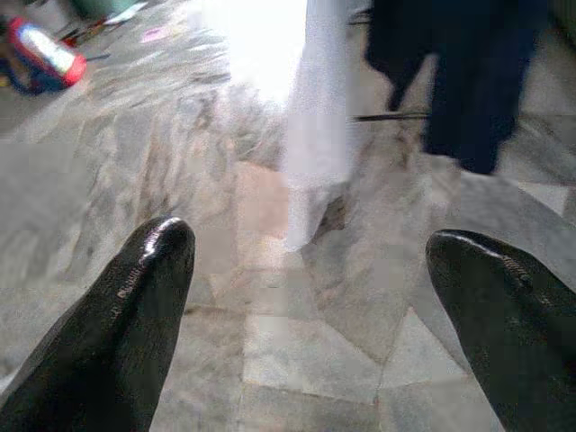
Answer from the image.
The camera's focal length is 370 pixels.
Compute the depth of the spot at pixel 184,179 in camera coordinates. Measure in centimeters. Use a full sentence. -> The spot at pixel 184,179 has a depth from the camera of 118.5 cm.
Estimate the distance between the camera and the spot at pixel 535,323. Measure in centimeters. Tell me briefly. -> The spot at pixel 535,323 sits 6.3 cm from the camera.
depth of the spot at pixel 344,213
Measure in centimeters. Use a full sentence. -> Looking through the camera, the spot at pixel 344,213 is about 101.9 cm away.
Straight-line distance, the spot at pixel 317,328 to the spot at pixel 535,323? Measure in centimeters. Use a full sentence. -> From the spot at pixel 317,328 to the spot at pixel 535,323 it is 81.2 cm.
